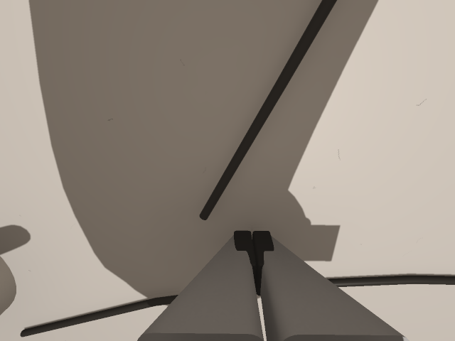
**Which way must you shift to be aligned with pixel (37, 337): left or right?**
left

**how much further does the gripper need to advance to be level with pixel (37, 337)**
0.6 centimeters

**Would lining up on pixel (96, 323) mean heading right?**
no

